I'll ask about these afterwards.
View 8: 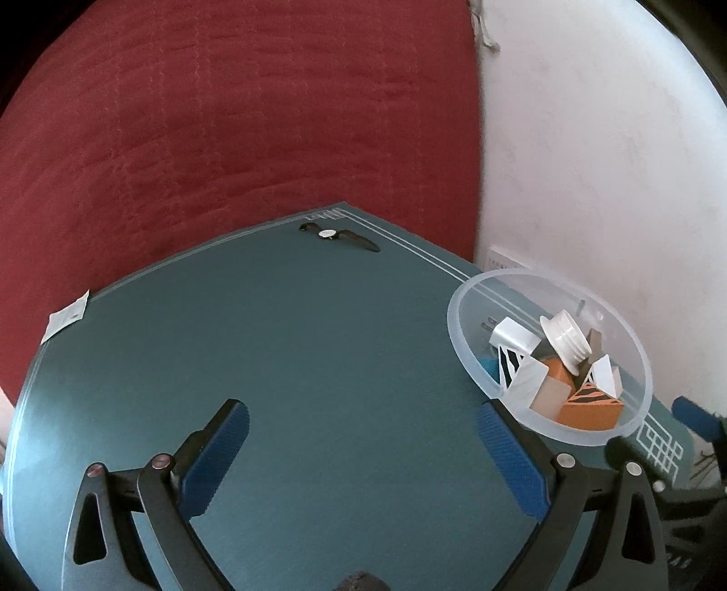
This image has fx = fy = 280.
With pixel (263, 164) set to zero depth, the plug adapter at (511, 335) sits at -10.3in.
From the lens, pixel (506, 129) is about 25.3in away.
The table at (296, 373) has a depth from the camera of 9.3in.
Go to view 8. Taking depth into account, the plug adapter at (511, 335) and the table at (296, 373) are 7.6in apart.
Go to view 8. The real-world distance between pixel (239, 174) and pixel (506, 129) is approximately 30.4in.
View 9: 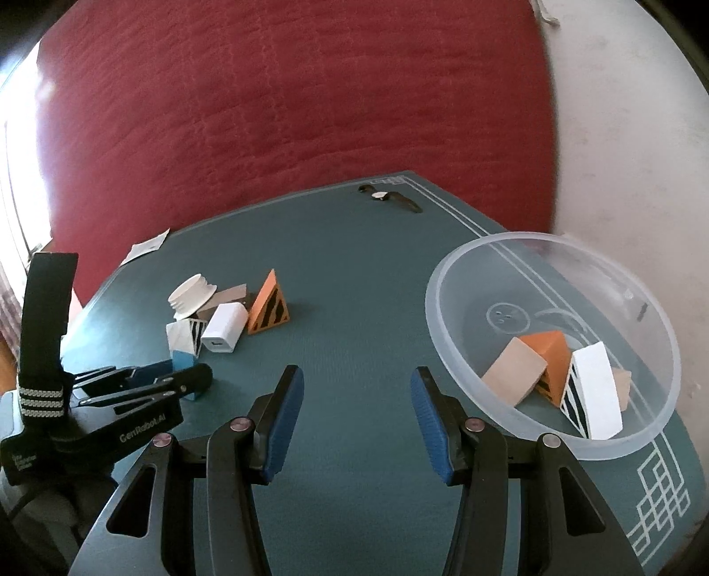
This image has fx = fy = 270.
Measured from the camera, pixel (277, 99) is 18.4in away.
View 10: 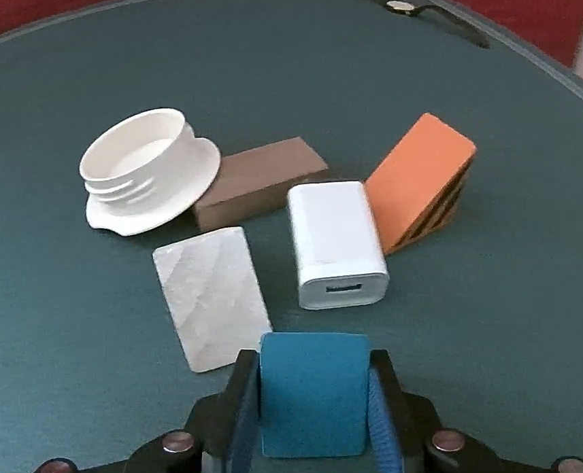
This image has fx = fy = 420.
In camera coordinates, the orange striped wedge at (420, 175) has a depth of 6.3in.
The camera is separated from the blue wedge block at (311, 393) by 4.3in.
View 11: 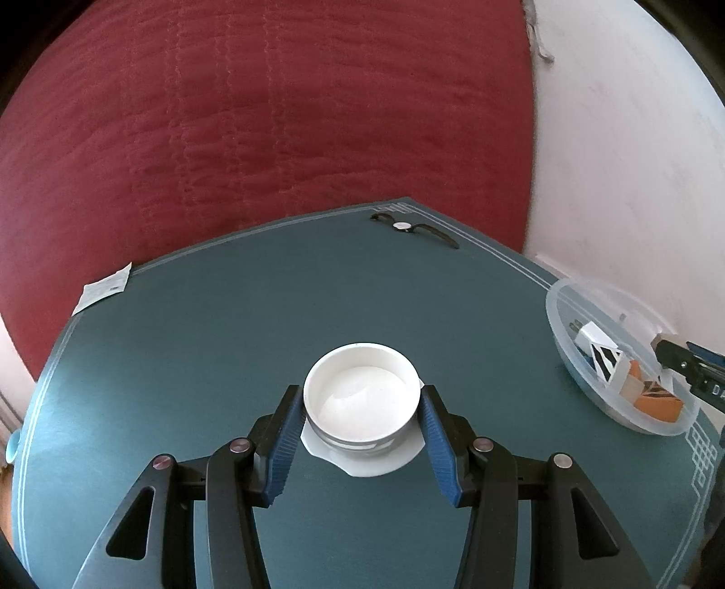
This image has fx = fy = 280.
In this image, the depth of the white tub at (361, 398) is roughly 4.5in.
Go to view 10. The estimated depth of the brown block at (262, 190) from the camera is 6.6in.
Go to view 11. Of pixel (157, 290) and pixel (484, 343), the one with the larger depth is pixel (157, 290).
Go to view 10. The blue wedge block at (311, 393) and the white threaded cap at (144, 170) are 3.9in apart.
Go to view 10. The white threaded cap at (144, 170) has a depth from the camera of 5.9in.
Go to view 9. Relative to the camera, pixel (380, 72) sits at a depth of 17.9in.
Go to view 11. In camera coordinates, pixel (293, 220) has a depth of 20.1in.
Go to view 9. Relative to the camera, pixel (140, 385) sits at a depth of 6.1in.
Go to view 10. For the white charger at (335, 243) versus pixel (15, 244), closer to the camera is the white charger at (335, 243).
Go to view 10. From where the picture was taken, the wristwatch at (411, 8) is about 14.9in away.
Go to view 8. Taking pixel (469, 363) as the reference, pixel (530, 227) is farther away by 21.4in.
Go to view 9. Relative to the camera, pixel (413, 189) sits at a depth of 18.9in.
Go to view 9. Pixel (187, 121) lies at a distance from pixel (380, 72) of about 18.2in.
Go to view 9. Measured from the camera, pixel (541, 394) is 5.5in away.
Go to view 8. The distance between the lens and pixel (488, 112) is 26.1in.
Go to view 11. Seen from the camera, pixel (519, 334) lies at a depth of 9.7in.
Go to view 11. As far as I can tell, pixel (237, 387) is 8.2in from the camera.
